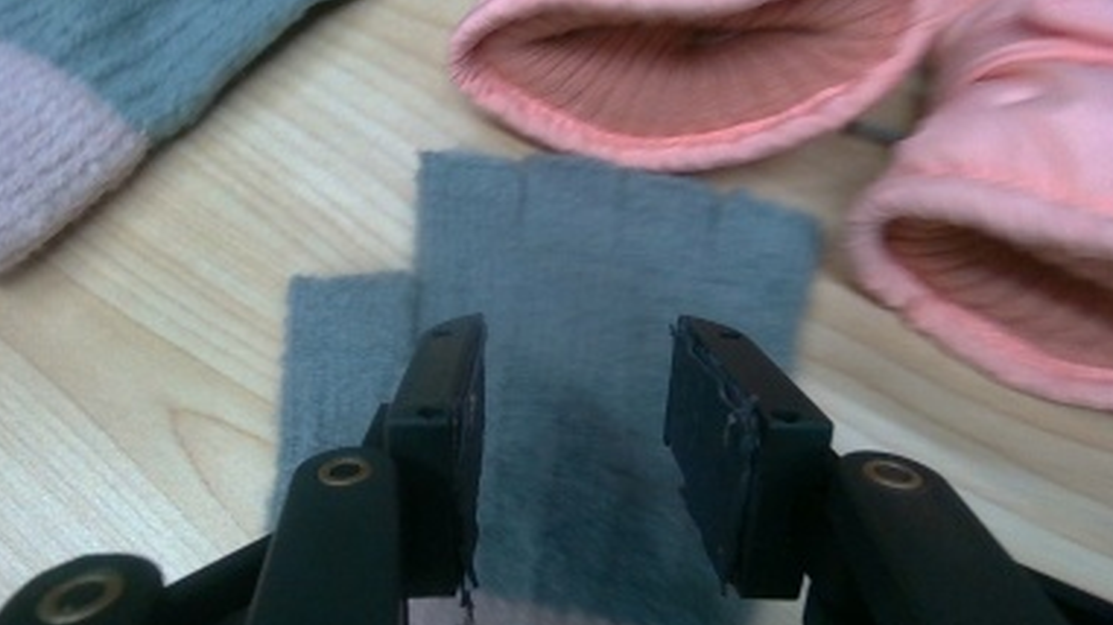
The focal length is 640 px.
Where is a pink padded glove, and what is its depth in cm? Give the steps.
Location: (652, 80)
Opposite edges: (457, 81), (898, 81)
Size in the image = 898 - 457 = 441 px
True size ≈ 9.6 cm
Distance = focal length · true size / size in the image = 640 · 9.6 / 441 = 13.9 cm
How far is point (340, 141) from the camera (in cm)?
16.6
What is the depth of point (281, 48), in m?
0.18
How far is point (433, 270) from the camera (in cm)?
13.9
